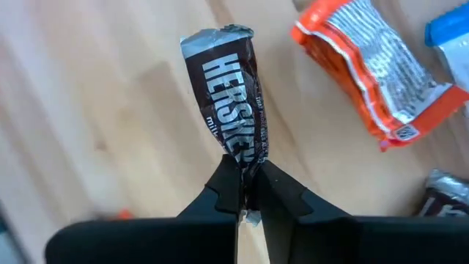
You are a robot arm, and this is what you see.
[INFO] the dark brown candy bar seen at x=217, y=50 size along longest axis (inches): 1.9
[INFO] width across the dark brown candy bar seen at x=217, y=50 (inches): 1.0
